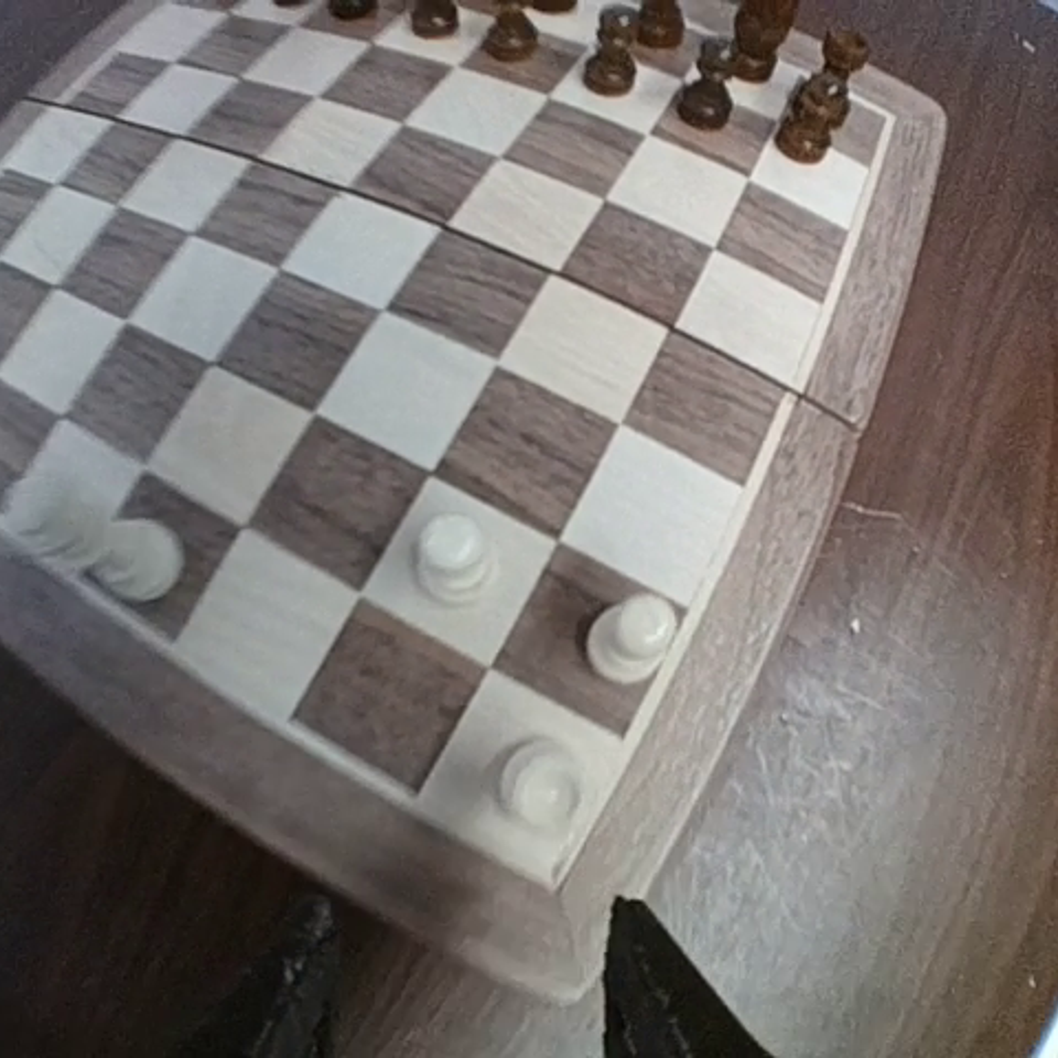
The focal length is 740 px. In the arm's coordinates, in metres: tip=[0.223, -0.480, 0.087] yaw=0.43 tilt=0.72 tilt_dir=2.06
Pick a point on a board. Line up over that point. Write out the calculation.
Board: pixel (296, 281)
Going straight down, the gripper lands at: (485, 886)
Gap right in the picture ≈ -0.046 m
Gap up in the picture ≈ 0.137 m
Picture right, in the arm's axes = (cos(yaw), sin(yaw)) = (cos(0.43), sin(0.43)) = (0.909, 0.417)
Picture up, in the arm's axes = (-sin(yaw), cos(yaw)) = (-0.417, 0.909)
Move = gap right × picture right + gap up × picture up = -0.046 × (0.909, 0.417) + 0.137 × (-0.417, 0.909) = (-0.099, 0.105) m
New position = tip + move = (0.223, -0.480) + (-0.099, 0.105) = (0.124, -0.375) m
Length of the move = √((-0.099)² + 0.105²) = 0.144 m
Already lined up (within 0.02 m)? 0.144 ≥ 0.02, so no
